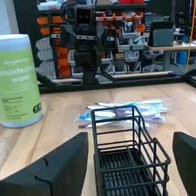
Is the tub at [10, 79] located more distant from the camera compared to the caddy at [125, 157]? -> yes
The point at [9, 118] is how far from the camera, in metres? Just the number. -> 0.508
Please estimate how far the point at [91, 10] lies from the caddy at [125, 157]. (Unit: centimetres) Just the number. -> 43.3
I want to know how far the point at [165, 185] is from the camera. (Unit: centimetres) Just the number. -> 23.2
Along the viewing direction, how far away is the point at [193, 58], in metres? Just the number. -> 4.669
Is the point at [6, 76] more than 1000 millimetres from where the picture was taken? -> no
